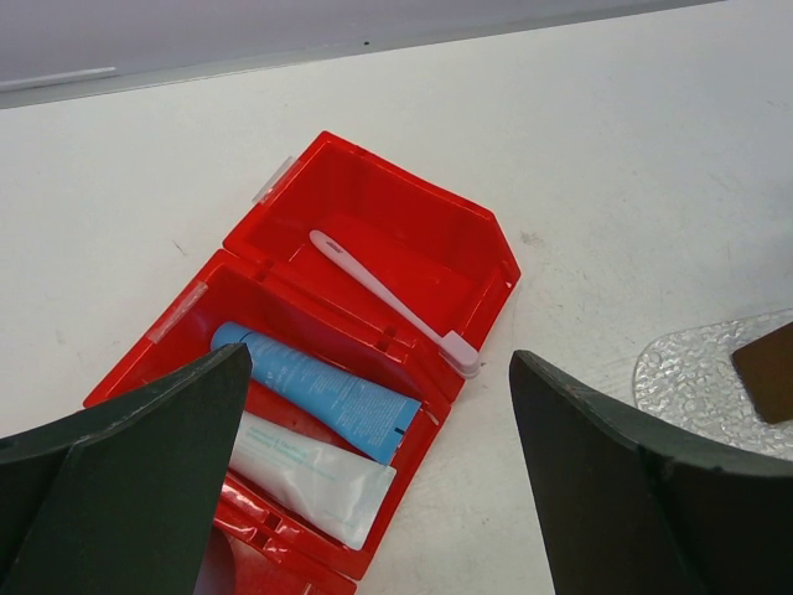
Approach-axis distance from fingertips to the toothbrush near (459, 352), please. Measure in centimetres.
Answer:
I'd say 8.4 cm.
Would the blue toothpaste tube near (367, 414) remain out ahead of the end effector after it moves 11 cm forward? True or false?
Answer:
false
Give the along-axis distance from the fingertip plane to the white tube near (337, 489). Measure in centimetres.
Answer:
Approximately 1.2 cm.
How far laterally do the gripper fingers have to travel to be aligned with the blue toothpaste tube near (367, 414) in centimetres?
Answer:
Just about 1.2 cm left.
